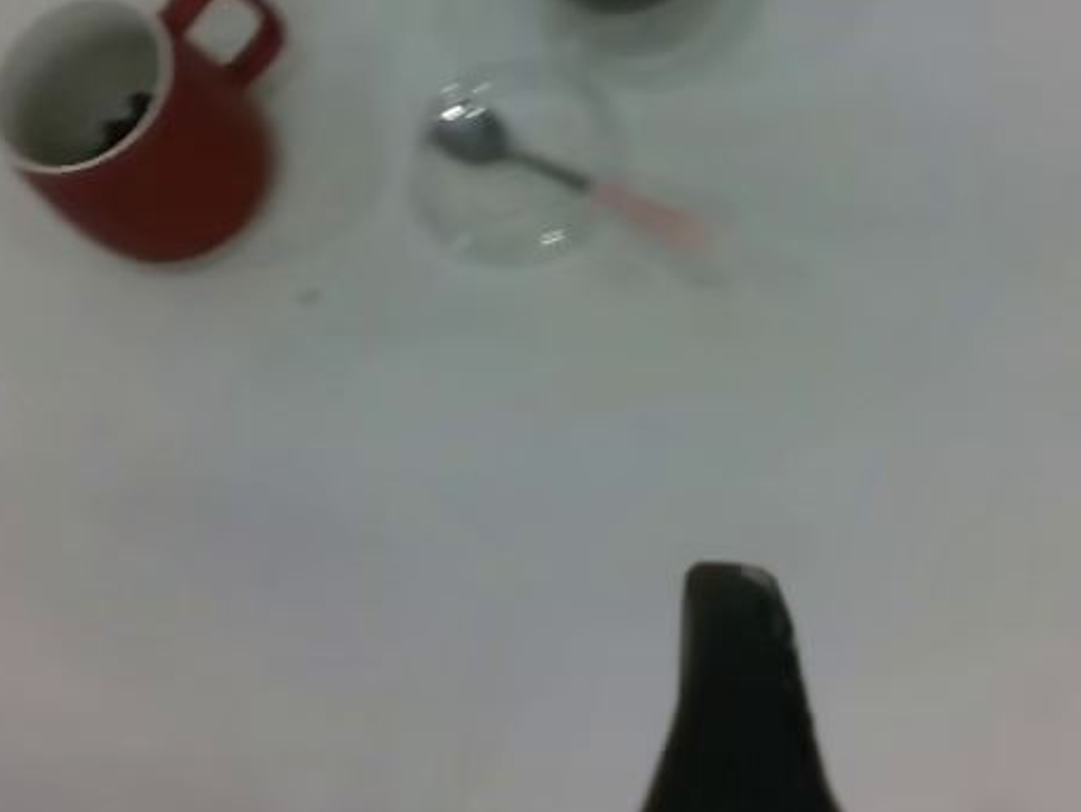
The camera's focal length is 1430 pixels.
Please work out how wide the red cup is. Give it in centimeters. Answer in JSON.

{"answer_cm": 9.7}

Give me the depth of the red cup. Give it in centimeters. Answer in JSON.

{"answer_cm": 55.9}

